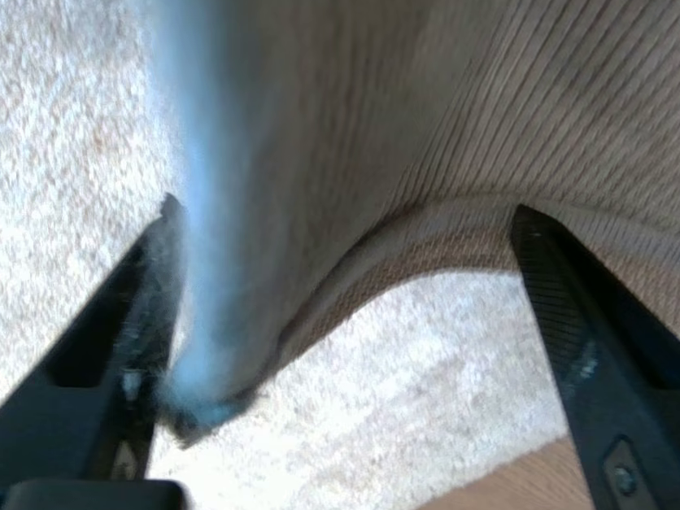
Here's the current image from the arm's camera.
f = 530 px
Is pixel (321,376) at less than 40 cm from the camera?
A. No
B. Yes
B
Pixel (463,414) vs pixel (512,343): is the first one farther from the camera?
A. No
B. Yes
B
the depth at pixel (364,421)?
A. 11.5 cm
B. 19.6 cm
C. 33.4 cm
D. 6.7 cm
C
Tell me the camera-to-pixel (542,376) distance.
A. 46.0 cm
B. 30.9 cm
B
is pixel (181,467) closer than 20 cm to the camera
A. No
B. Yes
A
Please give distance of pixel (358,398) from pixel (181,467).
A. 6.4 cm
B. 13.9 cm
B
